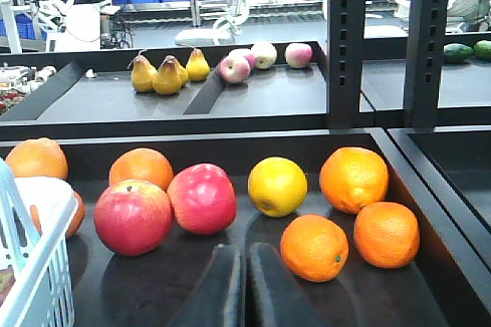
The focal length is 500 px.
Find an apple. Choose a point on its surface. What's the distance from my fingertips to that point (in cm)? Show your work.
Where the fingertips would meet: at (246, 285), depth ≈ 12.0 cm
Apple: at (201, 194), depth ≈ 61.9 cm
Ahead = object depth - fingertip depth = 61.9 - 12.0 = 49.9 cm
Right of the fingertips ≈ -5.5 cm
Down from the fingertips ≈ 1.2 cm
Distance = √(ahead² + right² + down²) = √(49.9² + (-5.5)² + 1.2²) = 50.2 cm
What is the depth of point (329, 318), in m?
0.510
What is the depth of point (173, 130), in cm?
92.6
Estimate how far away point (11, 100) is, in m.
1.260
